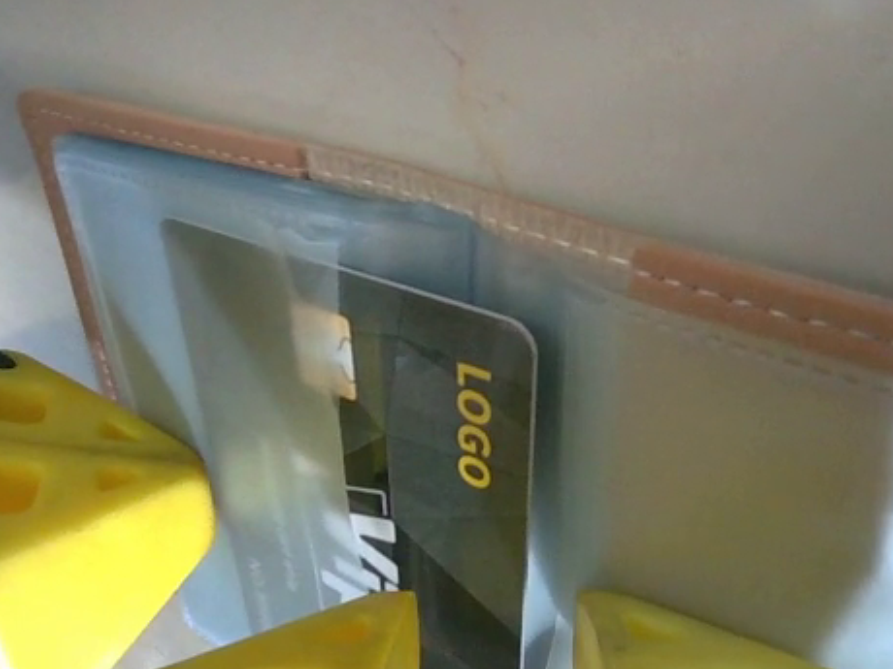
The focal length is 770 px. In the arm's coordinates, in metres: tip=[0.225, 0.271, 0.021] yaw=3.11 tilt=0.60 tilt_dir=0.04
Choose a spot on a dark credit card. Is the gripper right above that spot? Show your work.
Dark credit card: at (451, 512)
Spot straight below the gripper: (498, 629)
Error right in the picture ≈ -0.006 m
Error up in the picture ≈ 0.017 m
Picture right, in the arm's axes = (cos(yaw), sin(yaw)) = (cos(3.11), sin(3.11)) = (-1.000, 0.032)
Picture up, in the arm's axes = (-sin(yaw), cos(yaw)) = (-0.032, -1.000)
Move = error right × picture right + error up × picture up = -0.006 × (-1.000, 0.032) + 0.017 × (-0.032, -1.000) = (0.005, -0.017) m
New position = tip + move = (0.225, 0.271) + (0.005, -0.017) = (0.230, 0.254) m
Distance to move = √(0.005² + (-0.017)²) = 0.018 m
Lined up (within 0.02 m)? 0.018 < 0.02, so yes
